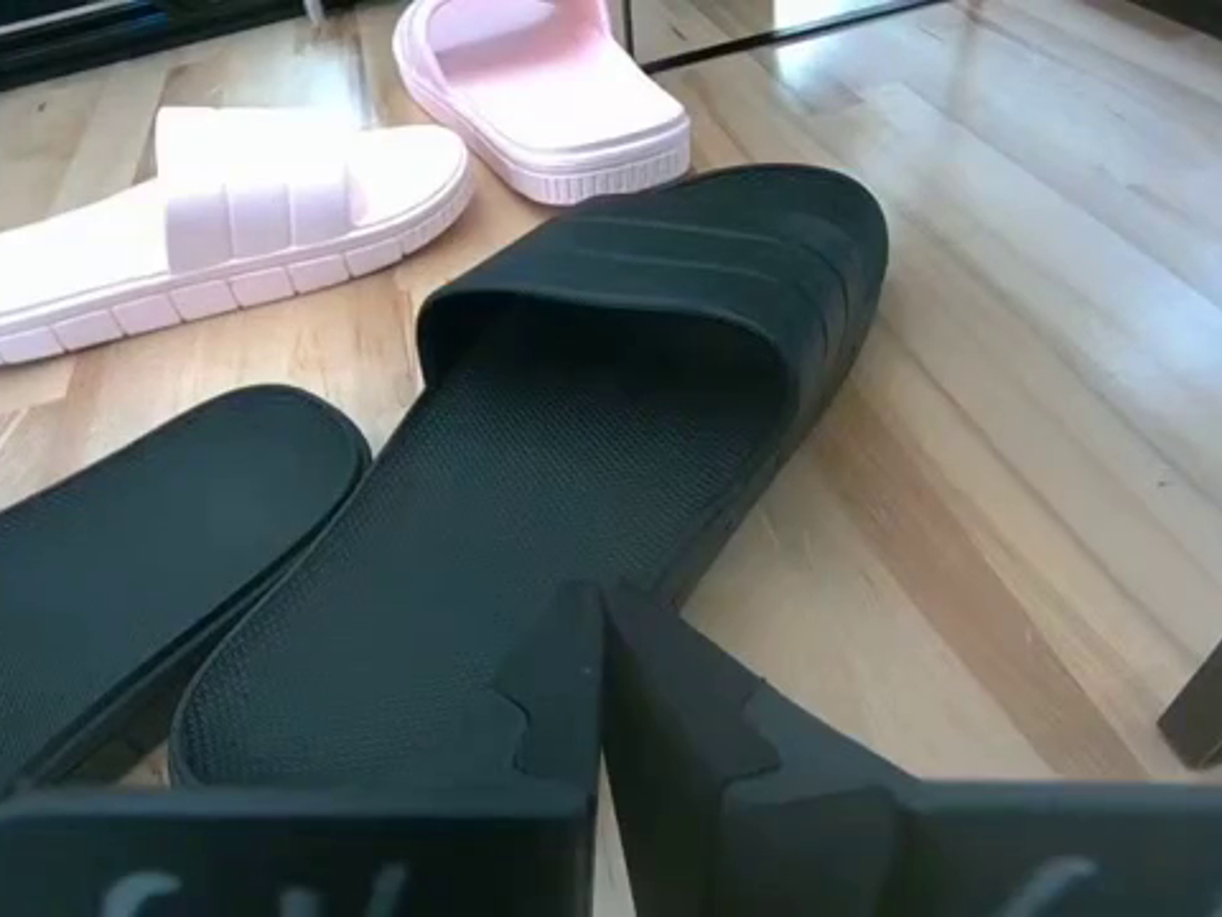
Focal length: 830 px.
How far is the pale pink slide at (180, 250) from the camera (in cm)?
32.3
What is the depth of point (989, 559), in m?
0.211
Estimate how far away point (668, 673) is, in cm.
7.7
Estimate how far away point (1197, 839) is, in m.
0.036
